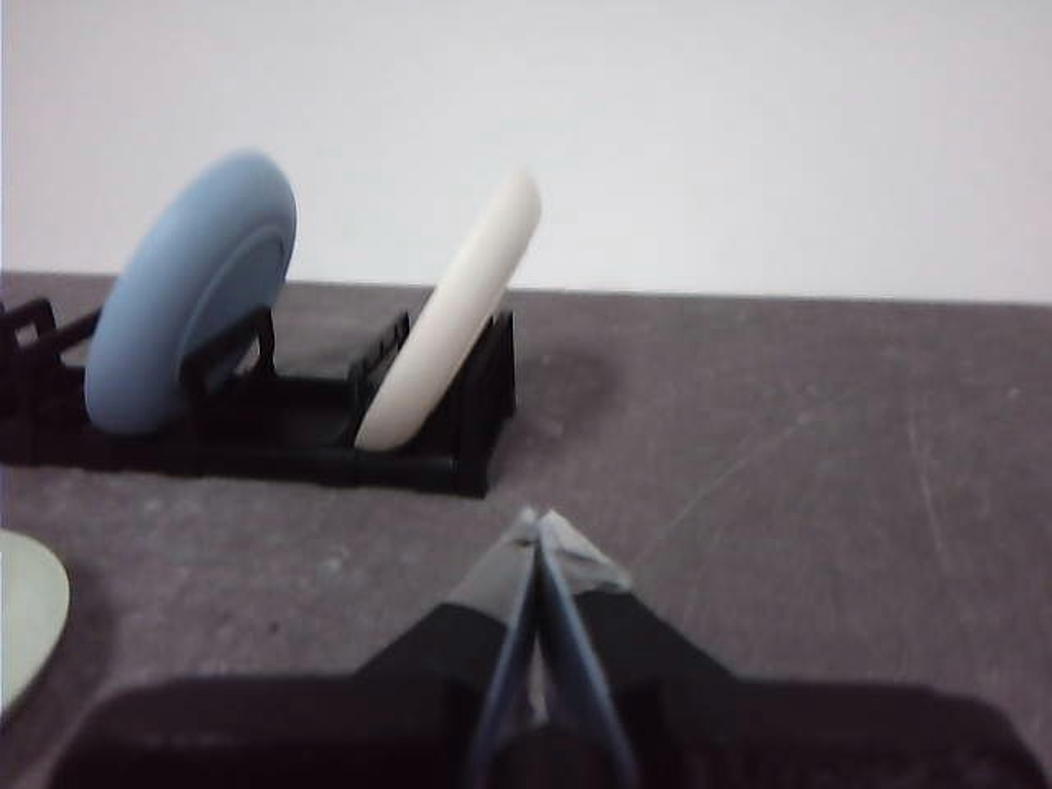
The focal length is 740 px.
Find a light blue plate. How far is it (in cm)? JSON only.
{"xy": [209, 263], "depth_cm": 40.8}
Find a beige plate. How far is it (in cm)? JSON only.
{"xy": [35, 604], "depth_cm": 33.9}
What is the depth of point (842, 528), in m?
0.411
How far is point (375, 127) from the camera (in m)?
0.739
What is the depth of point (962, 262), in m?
0.736
